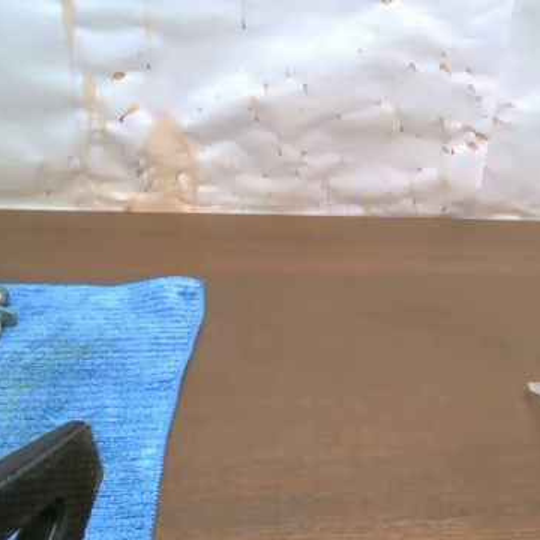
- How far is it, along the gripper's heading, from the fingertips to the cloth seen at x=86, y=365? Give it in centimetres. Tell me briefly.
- Something like 20.5 centimeters.
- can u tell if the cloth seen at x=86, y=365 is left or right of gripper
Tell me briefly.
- Should be left.
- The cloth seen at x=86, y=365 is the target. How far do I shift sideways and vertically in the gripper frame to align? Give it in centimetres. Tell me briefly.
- Shift 18.7 centimeters left and 14.6 centimeters down.
